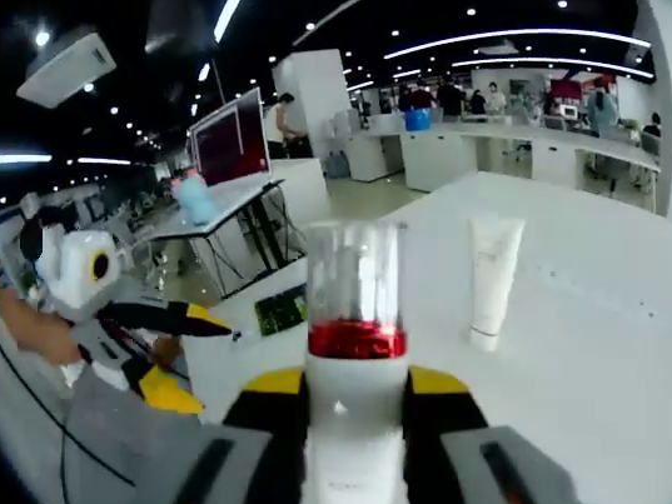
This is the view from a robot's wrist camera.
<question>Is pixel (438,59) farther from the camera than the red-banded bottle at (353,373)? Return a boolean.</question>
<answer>true</answer>
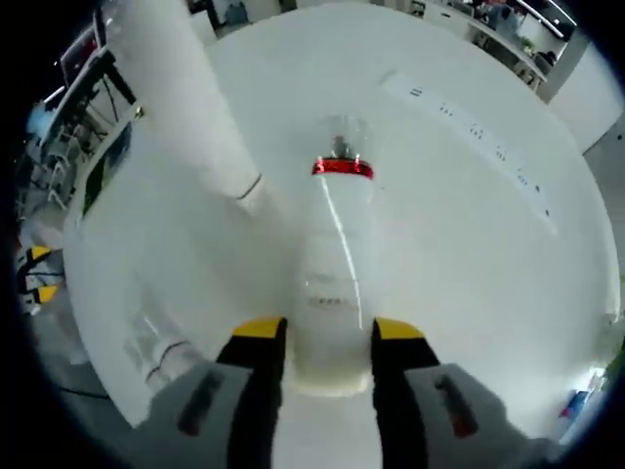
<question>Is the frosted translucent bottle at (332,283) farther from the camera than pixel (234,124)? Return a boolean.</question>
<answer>false</answer>
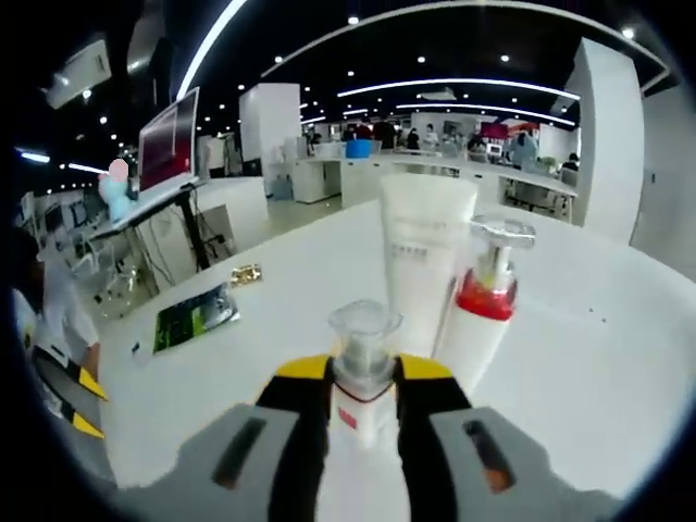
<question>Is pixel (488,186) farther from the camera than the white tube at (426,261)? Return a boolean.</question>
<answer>true</answer>
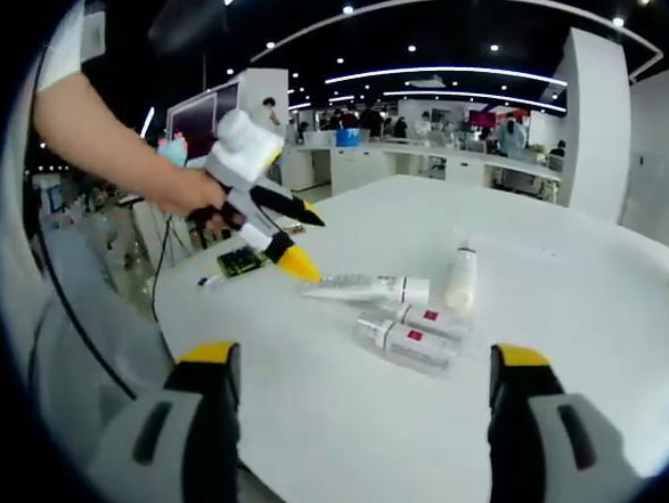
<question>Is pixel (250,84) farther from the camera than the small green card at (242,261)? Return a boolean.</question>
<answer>true</answer>
